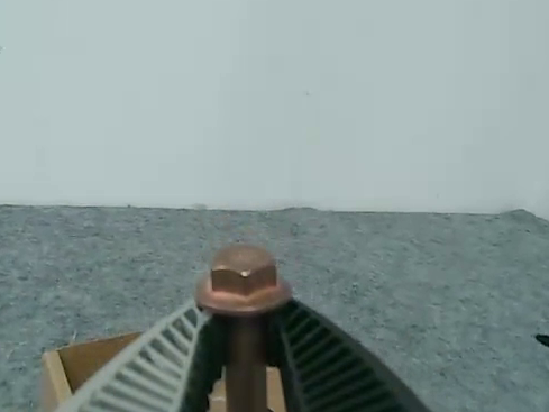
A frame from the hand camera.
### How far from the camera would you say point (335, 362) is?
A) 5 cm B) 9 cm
B

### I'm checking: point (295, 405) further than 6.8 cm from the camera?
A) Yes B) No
A

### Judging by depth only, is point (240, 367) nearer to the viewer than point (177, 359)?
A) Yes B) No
B

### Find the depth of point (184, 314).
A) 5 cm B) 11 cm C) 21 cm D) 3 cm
B

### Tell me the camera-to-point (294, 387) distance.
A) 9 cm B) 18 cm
A

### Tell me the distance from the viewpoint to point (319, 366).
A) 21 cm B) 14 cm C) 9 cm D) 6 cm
C

